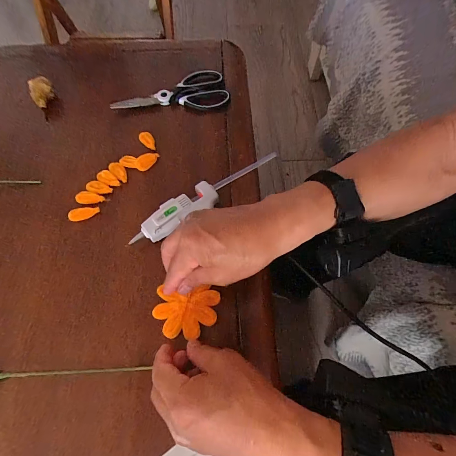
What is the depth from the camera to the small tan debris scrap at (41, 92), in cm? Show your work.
Edges: (36, 77), (46, 108)
Real size across the line of sight ~ 5.5 cm
Size in pixels = sqrt((46 - 36)**2 + (108 - 77)**2) = 33 px
Focal length ~ 280 px
Distance = focal length * real size / size in pixels = 280 * 5.5 / 33 = 46.7 cm
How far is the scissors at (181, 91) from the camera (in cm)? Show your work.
Edges: (112, 102), (229, 102)
Real size across the line of sight ~ 20.1 cm
Size in pixels = 229 - 112 = 117 px
Distance = focal length * real size / size in pixels = 280 * 20.1 / 117 = 48.1 cm
